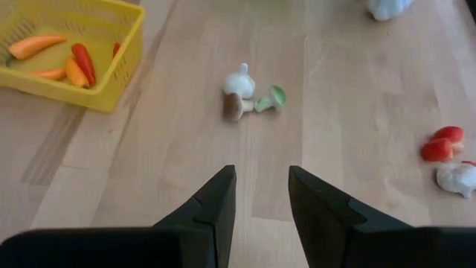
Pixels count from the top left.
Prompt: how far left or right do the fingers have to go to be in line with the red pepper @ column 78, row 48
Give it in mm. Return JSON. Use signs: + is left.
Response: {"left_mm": 188}

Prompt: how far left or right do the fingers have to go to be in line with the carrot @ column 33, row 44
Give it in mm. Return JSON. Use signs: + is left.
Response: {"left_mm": 237}

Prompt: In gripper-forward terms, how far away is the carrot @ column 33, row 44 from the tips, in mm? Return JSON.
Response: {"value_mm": 185}

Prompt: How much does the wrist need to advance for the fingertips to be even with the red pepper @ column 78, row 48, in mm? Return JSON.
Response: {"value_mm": 184}

